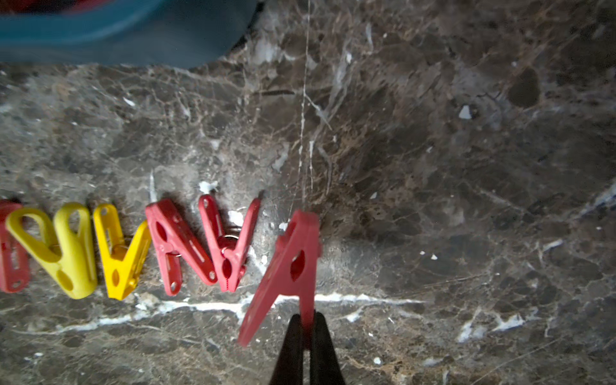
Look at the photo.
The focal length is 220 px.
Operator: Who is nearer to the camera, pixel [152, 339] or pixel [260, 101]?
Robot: Pixel [260, 101]
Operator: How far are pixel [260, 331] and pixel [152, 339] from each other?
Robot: 0.080 metres
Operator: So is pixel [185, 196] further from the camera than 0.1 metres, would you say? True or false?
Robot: True
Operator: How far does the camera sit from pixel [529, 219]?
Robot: 0.128 metres
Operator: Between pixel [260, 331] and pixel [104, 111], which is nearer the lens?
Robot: Pixel [104, 111]
